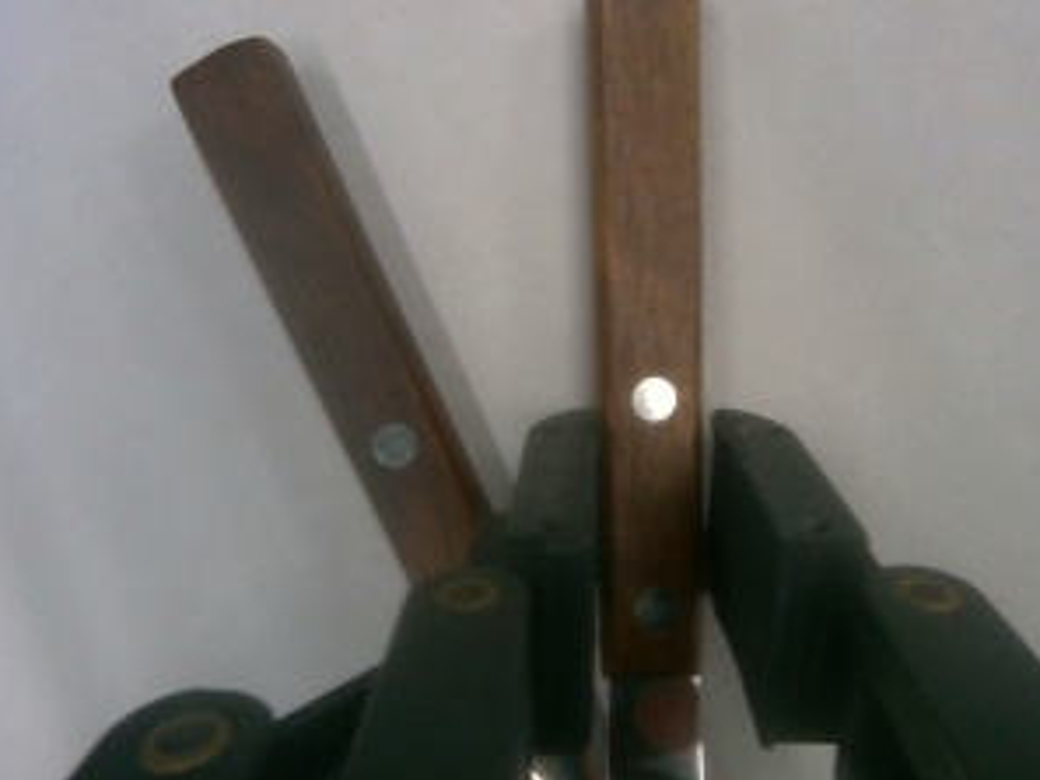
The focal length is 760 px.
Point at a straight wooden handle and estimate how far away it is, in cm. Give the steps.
Pixel: (239, 96)
Endpoints: (290, 330), (388, 283)
Size in the image = sqrt((388 - 290)^2 + (330 - 283)^2) = 109 px
True size: about 1.5 cm
Distance = focal length * true size / size in the image = 760 * 1.5 / 109 = 10.5 cm
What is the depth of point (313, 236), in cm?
10.5
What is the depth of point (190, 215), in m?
0.116
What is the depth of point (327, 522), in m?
0.113
